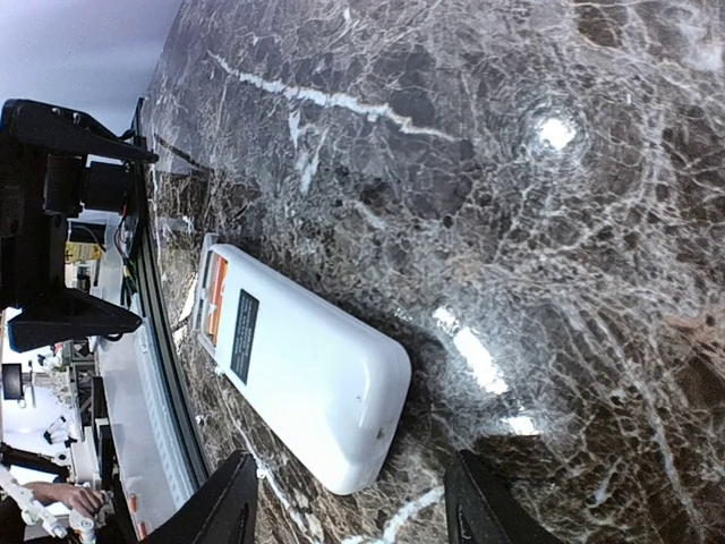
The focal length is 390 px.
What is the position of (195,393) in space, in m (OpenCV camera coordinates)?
(-0.108, 0.084, 0.245)

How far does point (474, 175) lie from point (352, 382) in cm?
6.5

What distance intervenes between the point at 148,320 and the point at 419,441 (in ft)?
1.07

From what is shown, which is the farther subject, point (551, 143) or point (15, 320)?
point (15, 320)

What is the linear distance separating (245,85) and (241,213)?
0.08m

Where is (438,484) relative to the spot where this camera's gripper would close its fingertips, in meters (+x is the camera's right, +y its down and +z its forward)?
(0.025, 0.010, 0.007)

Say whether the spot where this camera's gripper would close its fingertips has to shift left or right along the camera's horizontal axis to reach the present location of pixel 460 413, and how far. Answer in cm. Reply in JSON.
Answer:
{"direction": "right", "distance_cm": 2.9}

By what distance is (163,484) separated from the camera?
1.043ft

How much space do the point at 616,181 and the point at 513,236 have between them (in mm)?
29

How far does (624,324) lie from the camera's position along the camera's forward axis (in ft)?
0.23

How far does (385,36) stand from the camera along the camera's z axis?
0.411 feet

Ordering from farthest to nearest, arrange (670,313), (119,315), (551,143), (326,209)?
(119,315) → (326,209) → (551,143) → (670,313)

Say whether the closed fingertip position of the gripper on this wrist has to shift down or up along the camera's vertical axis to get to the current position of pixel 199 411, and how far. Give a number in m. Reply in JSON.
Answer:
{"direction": "down", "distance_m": 0.043}

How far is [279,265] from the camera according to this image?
168mm

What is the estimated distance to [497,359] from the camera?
0.09 meters

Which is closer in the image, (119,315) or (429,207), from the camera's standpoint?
(429,207)

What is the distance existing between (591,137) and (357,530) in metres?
0.15

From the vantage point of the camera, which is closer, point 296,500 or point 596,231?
point 596,231

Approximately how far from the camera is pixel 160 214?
336 millimetres

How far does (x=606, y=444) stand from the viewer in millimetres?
68

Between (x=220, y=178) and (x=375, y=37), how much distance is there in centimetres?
13.6

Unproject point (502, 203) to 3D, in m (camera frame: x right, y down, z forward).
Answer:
(0.038, -0.018, 0.093)

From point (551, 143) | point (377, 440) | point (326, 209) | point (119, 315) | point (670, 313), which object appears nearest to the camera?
point (670, 313)

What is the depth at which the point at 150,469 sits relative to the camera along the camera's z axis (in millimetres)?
358

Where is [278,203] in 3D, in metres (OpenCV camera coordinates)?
(-0.033, -0.031, 0.171)

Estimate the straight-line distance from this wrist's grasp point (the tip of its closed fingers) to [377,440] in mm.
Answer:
13

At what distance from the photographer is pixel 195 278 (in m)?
0.25
